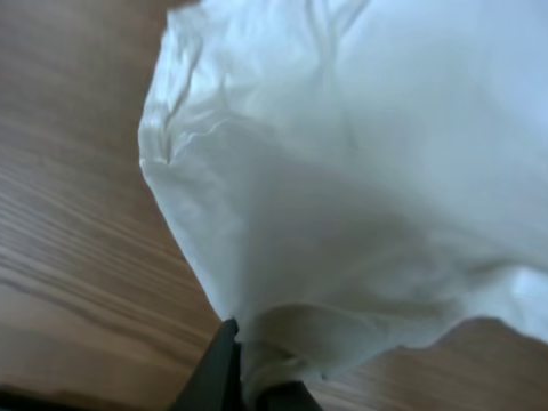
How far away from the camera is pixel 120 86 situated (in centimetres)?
28.9

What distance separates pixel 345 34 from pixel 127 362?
37.6cm

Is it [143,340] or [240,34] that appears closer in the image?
[240,34]

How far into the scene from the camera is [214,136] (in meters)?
0.30

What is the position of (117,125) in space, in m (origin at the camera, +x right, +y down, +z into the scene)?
(-0.130, -0.067, 0.298)

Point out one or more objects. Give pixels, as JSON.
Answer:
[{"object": "cloth", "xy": [386, 150]}]

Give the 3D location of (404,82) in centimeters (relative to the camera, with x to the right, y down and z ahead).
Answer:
(10.8, -10.2, 31.6)

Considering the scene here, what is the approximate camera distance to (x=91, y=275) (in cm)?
33.8

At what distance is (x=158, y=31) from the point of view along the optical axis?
0.28 m

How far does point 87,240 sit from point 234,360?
0.30 m

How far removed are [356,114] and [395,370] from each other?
1.077 ft

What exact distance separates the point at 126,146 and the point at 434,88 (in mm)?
265

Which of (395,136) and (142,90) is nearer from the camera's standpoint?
(142,90)

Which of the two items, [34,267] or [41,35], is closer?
[41,35]

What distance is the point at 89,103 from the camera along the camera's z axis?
0.29 meters

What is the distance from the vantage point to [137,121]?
0.30 meters

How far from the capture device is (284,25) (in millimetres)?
288

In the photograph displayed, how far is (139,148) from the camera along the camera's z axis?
0.31 m
